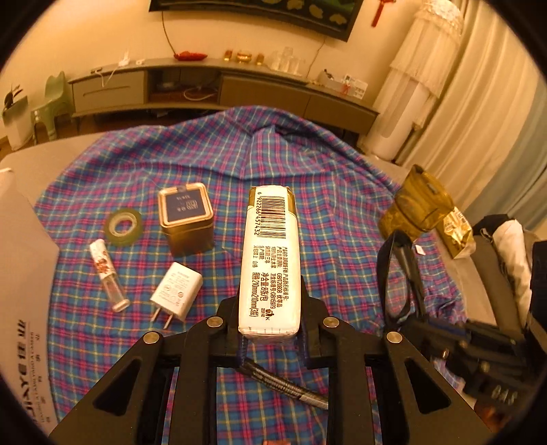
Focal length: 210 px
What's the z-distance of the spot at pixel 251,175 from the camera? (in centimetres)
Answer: Maybe 28.5 cm.
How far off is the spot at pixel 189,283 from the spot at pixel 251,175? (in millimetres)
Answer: Around 175 mm, point to point.
